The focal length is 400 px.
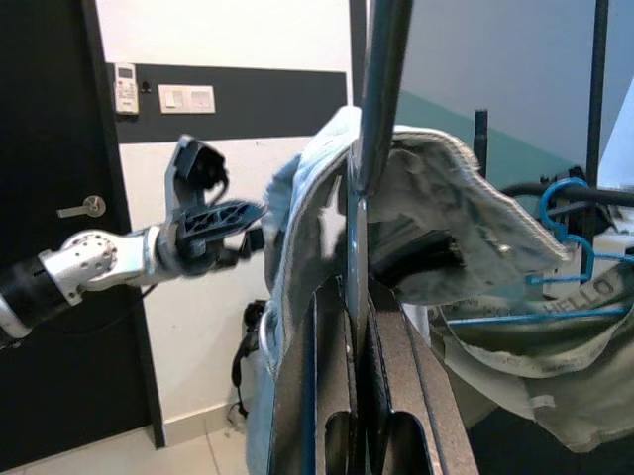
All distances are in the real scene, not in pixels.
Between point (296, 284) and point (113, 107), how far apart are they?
1.152m

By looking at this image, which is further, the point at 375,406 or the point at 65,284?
the point at 65,284

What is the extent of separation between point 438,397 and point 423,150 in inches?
2.44

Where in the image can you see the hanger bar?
[370,120]

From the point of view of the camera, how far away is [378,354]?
2.90 inches

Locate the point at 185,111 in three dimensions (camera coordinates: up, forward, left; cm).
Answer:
(33.7, 114.8, 38.6)

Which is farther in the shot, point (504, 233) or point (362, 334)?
point (504, 233)

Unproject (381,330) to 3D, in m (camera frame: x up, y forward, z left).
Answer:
(-0.020, 0.079, -0.013)

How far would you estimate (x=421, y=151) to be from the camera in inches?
4.12

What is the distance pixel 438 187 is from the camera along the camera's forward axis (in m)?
0.110

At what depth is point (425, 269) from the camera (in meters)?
0.135

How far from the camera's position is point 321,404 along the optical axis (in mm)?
65

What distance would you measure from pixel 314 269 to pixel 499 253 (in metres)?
0.057

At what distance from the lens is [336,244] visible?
0.392 ft

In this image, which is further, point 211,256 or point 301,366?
point 211,256

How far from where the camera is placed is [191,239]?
382 millimetres

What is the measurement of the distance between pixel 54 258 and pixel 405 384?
39.4 cm

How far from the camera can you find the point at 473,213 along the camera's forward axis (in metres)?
0.109
